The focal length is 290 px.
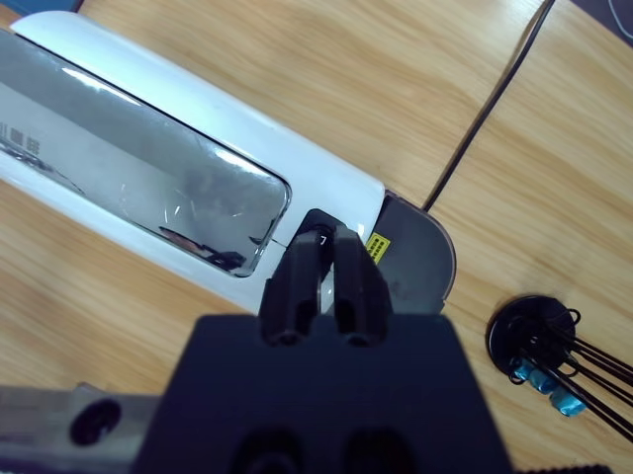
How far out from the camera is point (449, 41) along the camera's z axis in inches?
12.64

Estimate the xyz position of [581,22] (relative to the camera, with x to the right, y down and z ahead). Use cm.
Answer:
(29.2, -26.0, 31.6)

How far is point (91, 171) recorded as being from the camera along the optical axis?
12.5 centimetres

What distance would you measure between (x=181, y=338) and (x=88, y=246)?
6.18 inches

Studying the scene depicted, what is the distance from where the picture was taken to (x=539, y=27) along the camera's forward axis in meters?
0.32

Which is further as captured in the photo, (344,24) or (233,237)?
(344,24)

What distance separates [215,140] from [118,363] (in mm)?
380

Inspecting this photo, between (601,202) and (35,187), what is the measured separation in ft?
1.70

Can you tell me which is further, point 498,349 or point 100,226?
point 498,349

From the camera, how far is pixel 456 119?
0.33 m

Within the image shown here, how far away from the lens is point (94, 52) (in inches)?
5.07

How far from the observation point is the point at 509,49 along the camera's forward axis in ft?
1.06

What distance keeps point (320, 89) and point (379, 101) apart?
67 millimetres

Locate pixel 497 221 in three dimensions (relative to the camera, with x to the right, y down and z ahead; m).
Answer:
(0.206, -0.034, 0.350)

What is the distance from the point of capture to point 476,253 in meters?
0.36

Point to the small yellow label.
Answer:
[375, 247]

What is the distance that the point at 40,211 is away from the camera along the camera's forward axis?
345 millimetres

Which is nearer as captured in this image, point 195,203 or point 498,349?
point 195,203
